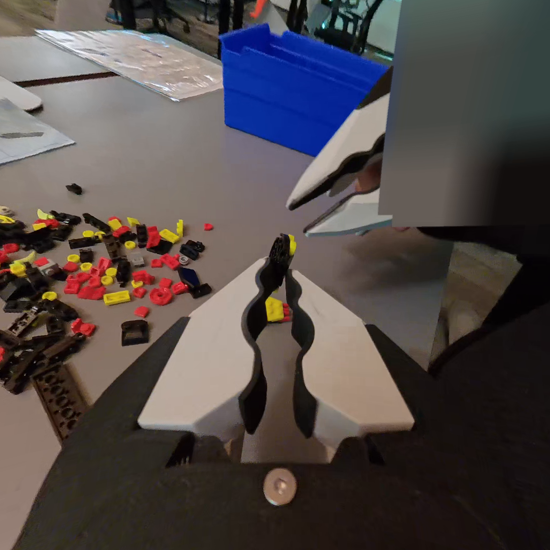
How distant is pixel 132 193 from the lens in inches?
11.86

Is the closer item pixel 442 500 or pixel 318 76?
pixel 442 500

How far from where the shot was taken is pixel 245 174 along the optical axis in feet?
1.220

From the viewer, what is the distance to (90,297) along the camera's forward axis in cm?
20.8

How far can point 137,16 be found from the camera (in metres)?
2.906

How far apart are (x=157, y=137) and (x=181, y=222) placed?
0.603 ft

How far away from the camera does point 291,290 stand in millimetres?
123

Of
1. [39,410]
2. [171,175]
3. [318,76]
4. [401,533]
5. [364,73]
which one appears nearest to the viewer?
[401,533]

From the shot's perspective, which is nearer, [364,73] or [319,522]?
[319,522]

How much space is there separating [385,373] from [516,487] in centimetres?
12.3

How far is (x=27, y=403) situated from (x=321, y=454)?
17.3cm

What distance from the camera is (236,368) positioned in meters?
0.077

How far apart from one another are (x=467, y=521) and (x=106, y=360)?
0.199 m

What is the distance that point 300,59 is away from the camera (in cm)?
52.9

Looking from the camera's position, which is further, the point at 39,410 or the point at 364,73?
the point at 364,73

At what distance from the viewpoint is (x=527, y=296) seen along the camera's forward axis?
0.359 meters

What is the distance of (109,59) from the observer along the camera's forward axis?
52.7cm

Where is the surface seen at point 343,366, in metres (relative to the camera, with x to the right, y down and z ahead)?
(0.019, 0.026, 0.076)

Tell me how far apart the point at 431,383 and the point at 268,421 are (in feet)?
0.432

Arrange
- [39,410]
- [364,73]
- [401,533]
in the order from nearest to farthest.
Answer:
[401,533]
[39,410]
[364,73]

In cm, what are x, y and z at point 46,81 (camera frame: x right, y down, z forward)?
(-31.6, -26.5, 42.5)

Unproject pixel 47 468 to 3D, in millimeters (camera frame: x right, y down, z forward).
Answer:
(-115, 99, 140)

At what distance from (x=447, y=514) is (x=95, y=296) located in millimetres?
229
